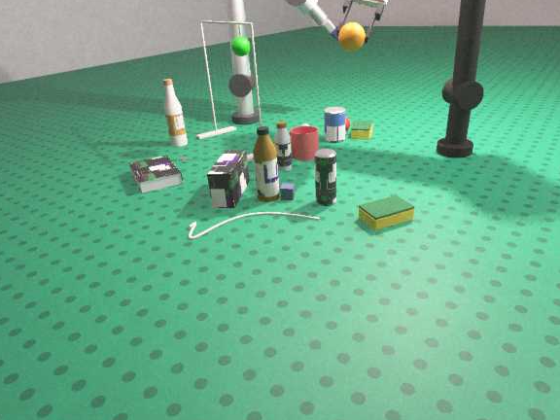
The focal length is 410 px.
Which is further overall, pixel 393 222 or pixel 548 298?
pixel 393 222

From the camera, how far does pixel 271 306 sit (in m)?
0.713

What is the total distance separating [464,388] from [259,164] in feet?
2.180

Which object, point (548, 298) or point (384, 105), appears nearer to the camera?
point (548, 298)

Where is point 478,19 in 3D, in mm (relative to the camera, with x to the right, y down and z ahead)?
(529, -505, 1086)

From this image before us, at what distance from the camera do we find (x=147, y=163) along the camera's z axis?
50.16 inches

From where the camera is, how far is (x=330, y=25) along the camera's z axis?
4.860 ft

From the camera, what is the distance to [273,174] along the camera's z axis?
40.92 inches

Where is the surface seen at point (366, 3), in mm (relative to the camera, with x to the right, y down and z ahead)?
(230, -552, 1100)

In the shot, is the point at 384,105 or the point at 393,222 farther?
the point at 384,105

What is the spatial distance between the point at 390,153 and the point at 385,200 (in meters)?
0.412

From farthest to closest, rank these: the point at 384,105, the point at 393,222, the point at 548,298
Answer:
the point at 384,105 > the point at 393,222 > the point at 548,298

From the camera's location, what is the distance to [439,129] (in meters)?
1.498

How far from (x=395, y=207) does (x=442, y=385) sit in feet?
1.477

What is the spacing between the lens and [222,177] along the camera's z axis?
1.012 metres

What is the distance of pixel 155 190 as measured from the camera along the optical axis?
1180 mm

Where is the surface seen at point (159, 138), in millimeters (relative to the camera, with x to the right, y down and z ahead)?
(-466, -277, 1613)

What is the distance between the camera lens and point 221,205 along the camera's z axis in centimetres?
105.1

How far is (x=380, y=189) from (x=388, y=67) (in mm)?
1860

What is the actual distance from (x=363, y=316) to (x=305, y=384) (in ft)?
0.533

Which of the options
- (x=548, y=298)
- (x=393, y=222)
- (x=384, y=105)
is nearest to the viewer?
(x=548, y=298)

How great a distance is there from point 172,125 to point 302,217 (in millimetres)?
732

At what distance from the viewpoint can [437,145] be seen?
1.282 m
